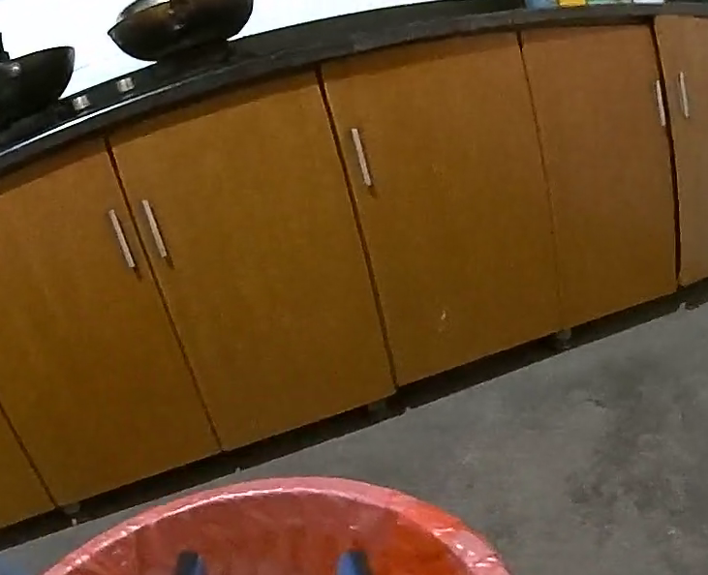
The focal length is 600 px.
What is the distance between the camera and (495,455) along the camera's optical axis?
1063mm

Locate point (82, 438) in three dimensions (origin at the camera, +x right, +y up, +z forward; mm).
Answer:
(-526, -279, 1042)

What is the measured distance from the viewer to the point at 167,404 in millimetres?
1078

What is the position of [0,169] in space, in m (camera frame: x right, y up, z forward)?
(-0.578, 0.229, 0.869)

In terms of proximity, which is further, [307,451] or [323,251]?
[307,451]

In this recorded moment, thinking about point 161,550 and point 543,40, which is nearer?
point 161,550

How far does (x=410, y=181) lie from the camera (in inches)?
43.27

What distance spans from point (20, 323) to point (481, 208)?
2.927ft

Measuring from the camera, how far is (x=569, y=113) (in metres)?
1.149

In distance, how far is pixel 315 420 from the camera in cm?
118.8

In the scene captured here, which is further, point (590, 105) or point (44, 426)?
point (590, 105)

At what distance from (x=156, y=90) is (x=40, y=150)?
0.712 feet

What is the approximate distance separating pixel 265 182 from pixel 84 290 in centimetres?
36.9

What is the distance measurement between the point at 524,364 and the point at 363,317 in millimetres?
432

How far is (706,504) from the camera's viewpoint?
32.19 inches

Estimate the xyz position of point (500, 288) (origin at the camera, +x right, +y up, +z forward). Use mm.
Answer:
(304, 5, 1220)

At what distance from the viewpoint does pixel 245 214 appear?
1028 mm

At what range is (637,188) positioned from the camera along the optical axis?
124.5 centimetres

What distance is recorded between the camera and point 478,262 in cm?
118.7

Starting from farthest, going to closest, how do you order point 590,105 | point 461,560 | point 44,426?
1. point 590,105
2. point 44,426
3. point 461,560

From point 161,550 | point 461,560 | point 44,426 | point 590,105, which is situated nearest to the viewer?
point 461,560

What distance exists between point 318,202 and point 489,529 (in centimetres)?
63.0

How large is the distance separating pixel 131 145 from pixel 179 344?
37.3 cm
